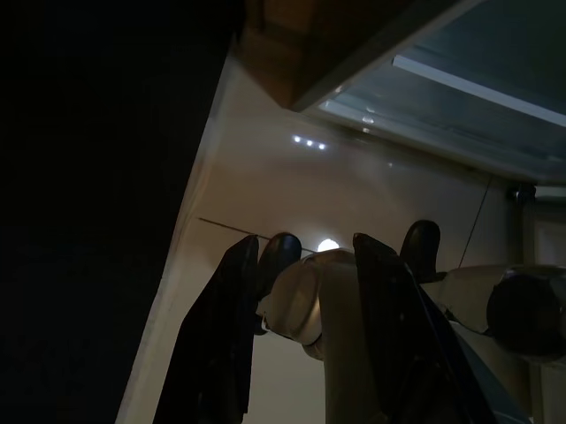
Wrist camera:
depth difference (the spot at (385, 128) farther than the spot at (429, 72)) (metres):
0.204
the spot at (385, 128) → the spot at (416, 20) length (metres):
0.336
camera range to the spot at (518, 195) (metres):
0.722
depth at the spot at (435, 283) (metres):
0.453
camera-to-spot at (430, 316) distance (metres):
0.075
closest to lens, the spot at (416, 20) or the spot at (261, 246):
spot at (416, 20)
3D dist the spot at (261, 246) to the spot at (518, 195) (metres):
0.526
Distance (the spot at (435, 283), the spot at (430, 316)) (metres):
0.415
